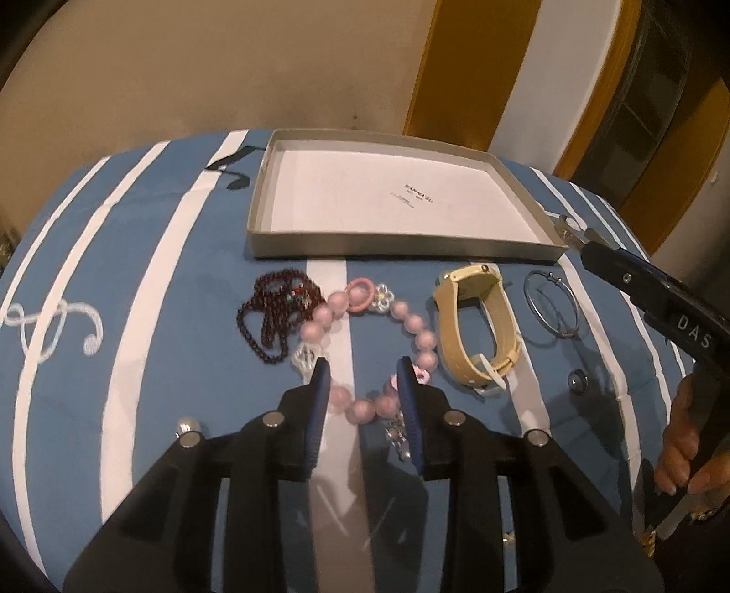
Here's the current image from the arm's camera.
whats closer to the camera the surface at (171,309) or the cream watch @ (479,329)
The surface at (171,309).

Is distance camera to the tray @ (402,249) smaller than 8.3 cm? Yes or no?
No.

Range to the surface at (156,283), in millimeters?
Approx. 166 mm.

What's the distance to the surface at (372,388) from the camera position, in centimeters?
Approx. 15.3 cm.

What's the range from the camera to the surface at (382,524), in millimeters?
Approx. 108 mm.

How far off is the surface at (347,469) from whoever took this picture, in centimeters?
Approx. 12.4 cm.

